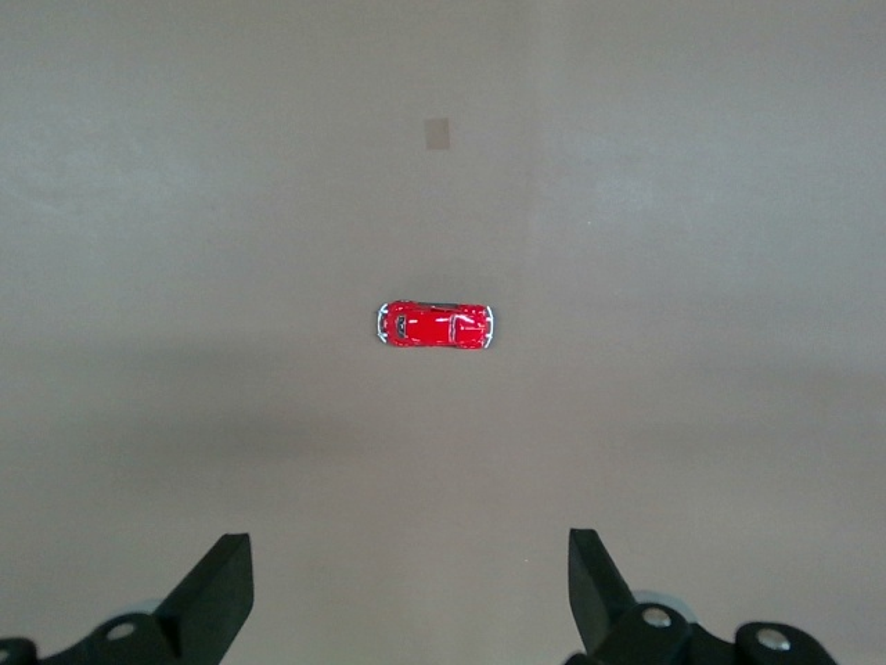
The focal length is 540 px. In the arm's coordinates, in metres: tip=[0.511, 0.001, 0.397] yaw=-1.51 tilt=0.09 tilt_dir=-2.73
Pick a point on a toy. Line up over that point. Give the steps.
Toy: at (435, 326)
Where the gripper would land: (425, 335)
Error right in the picture ≈ 0.010 m
Error up in the picture ≈ 0.009 m
Picture right, in the arm's axes = (cos(yaw), sin(yaw)) = (cos(-1.51), sin(-1.51)) = (0.061, -0.998)
Picture up, in the arm's axes = (-sin(yaw), cos(yaw)) = (0.998, 0.061)
Move = error right × picture right + error up × picture up = 0.010 × (0.061, -0.998) + 0.009 × (0.998, 0.061) = (0.010, -0.009) m
New position = tip + move = (0.511, 0.001) + (0.010, -0.009) = (0.521, -0.008) m
Distance to move = √(0.010² + (-0.009)²) = 0.013 m
Lined up to begin with (within 0.02 m)? 0.013 < 0.02, so yes
